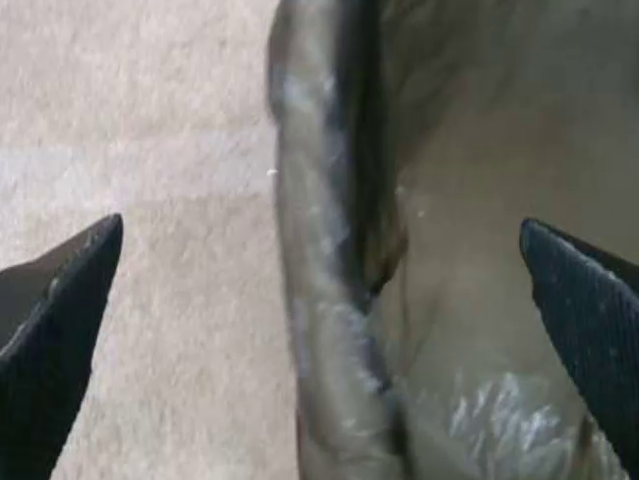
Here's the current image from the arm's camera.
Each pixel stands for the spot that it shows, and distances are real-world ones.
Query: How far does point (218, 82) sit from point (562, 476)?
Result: 12.8 in
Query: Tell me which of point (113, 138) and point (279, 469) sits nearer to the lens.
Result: point (279, 469)
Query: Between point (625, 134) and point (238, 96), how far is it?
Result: 10.5 in
